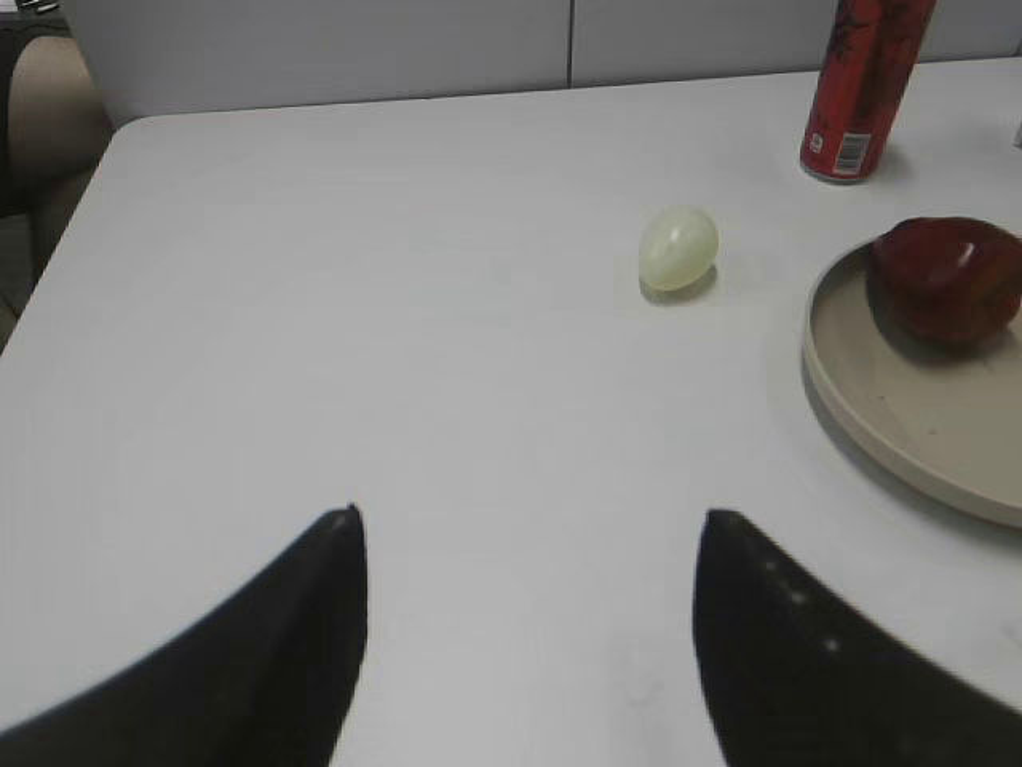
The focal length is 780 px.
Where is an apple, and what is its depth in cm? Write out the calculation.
Position in the image: (946, 280)
Edges: (946, 218), (946, 347)
Apparent span = 347 - 218 = 129 px
Real span ≈ 6.6 cm
Distance = focal length × real span / apparent span = 780 × 6.6 / 129 = 39.9 cm
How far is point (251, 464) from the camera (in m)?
0.40
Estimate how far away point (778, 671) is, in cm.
9.0
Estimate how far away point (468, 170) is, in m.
0.58
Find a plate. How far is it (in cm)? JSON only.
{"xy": [895, 422], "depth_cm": 39.2}
